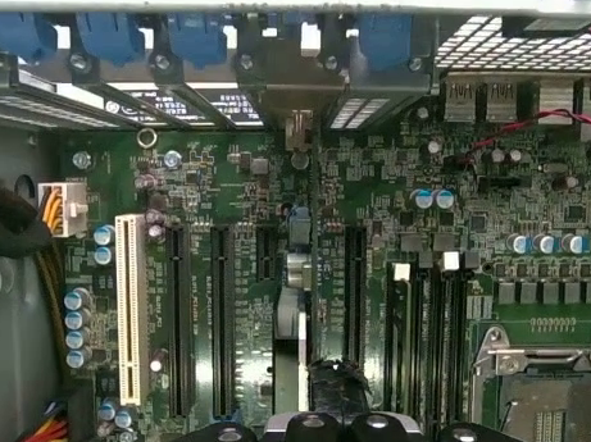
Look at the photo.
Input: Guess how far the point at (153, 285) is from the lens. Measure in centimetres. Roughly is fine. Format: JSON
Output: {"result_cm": 24}
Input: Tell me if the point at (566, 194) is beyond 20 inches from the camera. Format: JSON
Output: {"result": false}
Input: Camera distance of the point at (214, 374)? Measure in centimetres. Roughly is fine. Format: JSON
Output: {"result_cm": 24}
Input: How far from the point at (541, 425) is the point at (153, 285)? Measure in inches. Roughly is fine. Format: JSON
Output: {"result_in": 8}
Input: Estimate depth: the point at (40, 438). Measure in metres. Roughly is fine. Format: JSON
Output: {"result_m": 0.20}
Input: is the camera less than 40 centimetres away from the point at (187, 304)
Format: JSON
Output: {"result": true}
